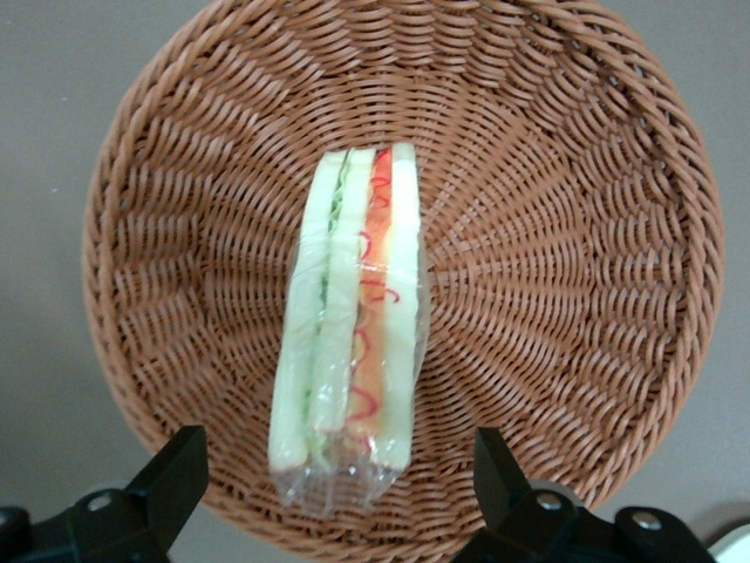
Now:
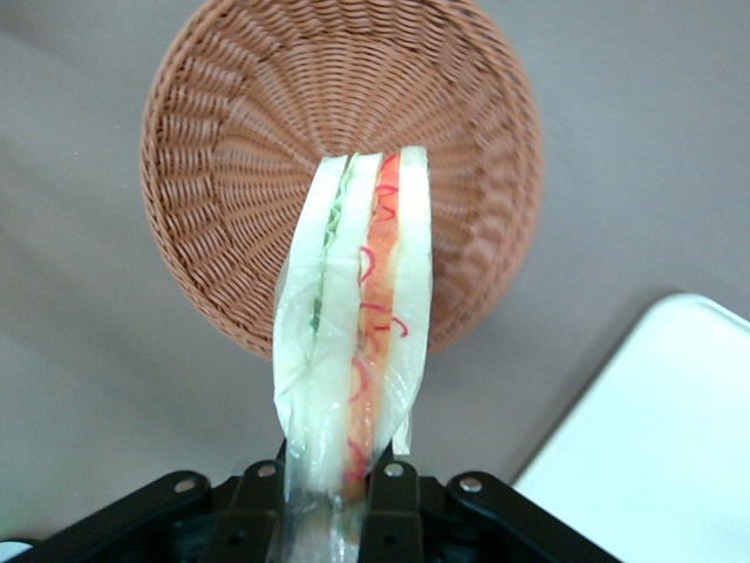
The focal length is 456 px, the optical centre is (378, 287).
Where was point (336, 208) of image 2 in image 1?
moved
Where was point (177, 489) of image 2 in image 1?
on the gripper
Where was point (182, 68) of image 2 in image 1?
[208, 54]
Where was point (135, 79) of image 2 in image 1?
[116, 38]
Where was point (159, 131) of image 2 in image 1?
[142, 140]
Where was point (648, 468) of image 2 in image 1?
out of view
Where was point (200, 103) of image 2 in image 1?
[219, 113]
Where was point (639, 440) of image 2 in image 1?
out of view
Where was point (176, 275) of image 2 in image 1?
[109, 367]
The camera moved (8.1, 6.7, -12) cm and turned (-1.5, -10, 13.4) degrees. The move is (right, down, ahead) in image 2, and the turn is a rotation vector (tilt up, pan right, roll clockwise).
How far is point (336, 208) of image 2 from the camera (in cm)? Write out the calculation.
In image 1: it moved, so can't triangulate
Depth by eye ~ 16.6 cm
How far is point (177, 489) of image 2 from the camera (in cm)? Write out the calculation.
In image 1: it moves with the camera, so can't triangulate
Depth by eye ~ 10.6 cm
